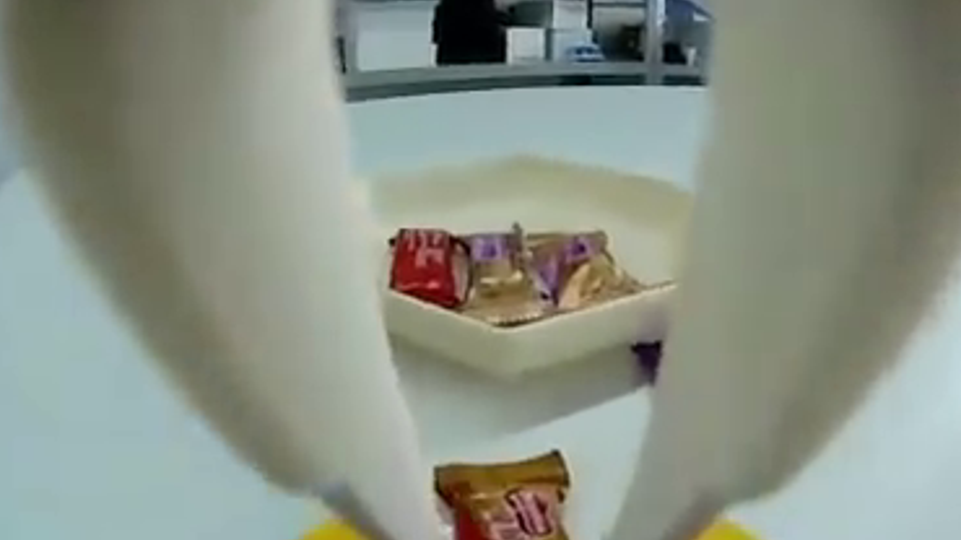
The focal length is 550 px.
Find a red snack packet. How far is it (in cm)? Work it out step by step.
Pixel: (427, 258)
Opposite edges: (390, 268), (466, 268)
Size in the image = 466 - 390 = 76 px
Physical size ≈ 3.3 cm
Depth = focal length × physical size / size in the image = 550 × 3.3 / 76 = 23.9 cm
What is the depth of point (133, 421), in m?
0.16
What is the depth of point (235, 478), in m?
0.15
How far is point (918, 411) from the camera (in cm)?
17.3
